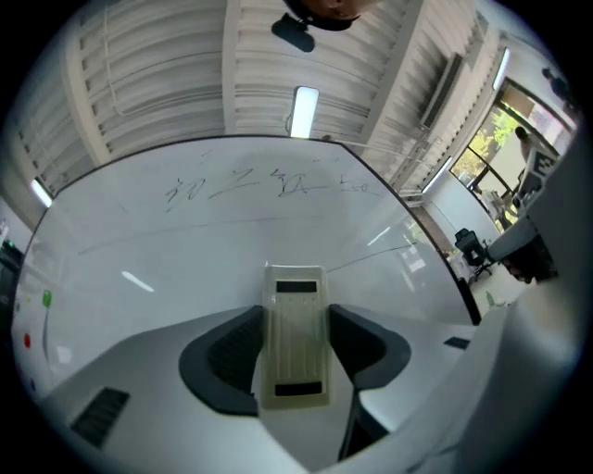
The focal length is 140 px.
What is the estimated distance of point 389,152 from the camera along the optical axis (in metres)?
1.939

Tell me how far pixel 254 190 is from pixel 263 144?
211 millimetres

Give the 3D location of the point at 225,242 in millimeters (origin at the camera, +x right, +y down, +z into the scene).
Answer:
(-89, 11, 167)

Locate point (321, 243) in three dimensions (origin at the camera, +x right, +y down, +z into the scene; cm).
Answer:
(3.7, 1.4, 19.4)

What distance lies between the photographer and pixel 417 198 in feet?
11.053

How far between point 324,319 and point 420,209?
16.868 ft

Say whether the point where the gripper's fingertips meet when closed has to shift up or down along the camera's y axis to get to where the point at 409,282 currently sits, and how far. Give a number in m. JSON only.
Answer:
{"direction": "down", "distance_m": 0.026}

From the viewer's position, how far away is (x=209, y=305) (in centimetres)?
12.2

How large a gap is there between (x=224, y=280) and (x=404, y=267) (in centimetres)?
27.0

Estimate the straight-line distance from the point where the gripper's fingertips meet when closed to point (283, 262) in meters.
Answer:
0.064

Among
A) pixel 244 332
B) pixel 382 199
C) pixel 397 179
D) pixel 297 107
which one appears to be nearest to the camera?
pixel 244 332

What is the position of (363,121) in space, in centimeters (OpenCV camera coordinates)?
(94.5, -156.9, 152.6)

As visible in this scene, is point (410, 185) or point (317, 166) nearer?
point (317, 166)

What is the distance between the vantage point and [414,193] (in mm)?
3112

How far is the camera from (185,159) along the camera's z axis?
0.255 meters

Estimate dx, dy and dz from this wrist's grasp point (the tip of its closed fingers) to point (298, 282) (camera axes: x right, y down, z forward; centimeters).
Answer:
(-0.6, -1.6, -0.6)

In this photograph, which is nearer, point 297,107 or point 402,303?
point 402,303

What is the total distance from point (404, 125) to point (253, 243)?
296.6cm

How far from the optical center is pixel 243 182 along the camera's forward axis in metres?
0.239

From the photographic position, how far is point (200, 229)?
168mm

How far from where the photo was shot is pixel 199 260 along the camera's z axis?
0.477 feet

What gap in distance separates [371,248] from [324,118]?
6.138 feet

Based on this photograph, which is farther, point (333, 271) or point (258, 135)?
point (258, 135)

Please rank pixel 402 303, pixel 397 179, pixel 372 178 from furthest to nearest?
pixel 397 179 → pixel 372 178 → pixel 402 303

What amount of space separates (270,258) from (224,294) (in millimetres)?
66

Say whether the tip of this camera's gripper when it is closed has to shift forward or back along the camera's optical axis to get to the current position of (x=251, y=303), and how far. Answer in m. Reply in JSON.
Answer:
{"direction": "forward", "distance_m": 0.024}

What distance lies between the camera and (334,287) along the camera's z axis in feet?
0.527
